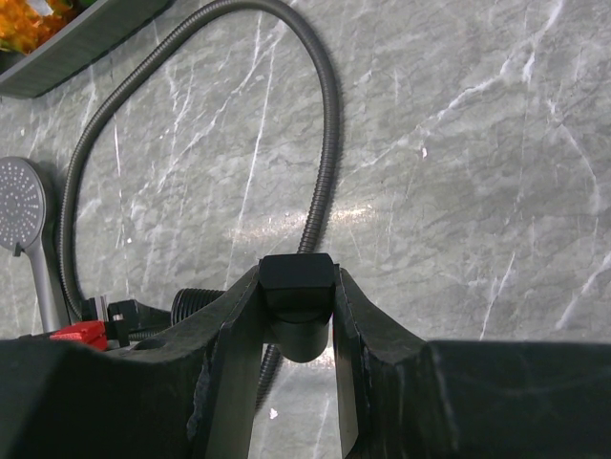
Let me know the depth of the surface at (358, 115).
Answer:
It's 0.320 m away.
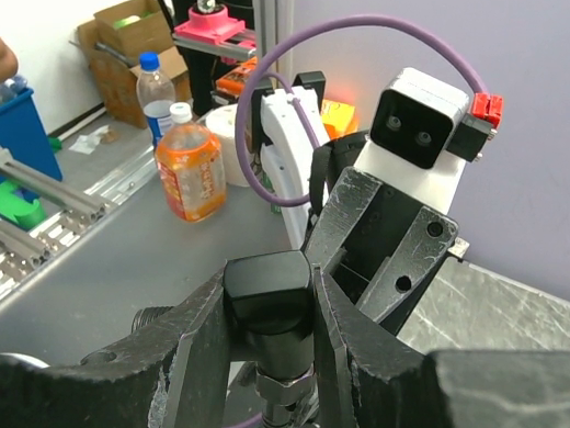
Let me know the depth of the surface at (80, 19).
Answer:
It's 2.239 m away.
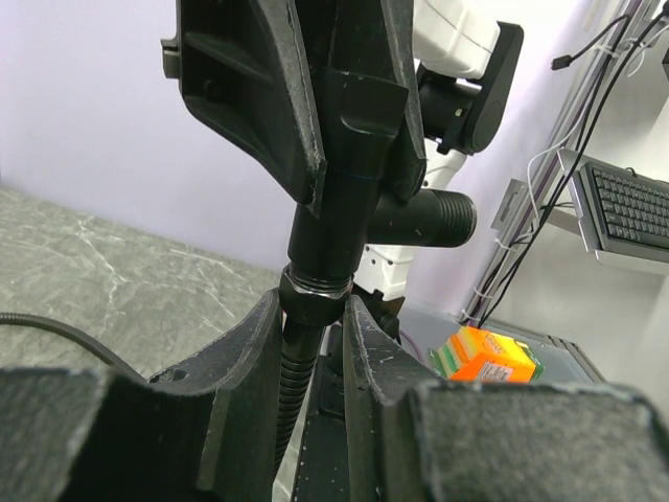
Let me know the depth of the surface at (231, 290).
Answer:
It's 0.707 m away.
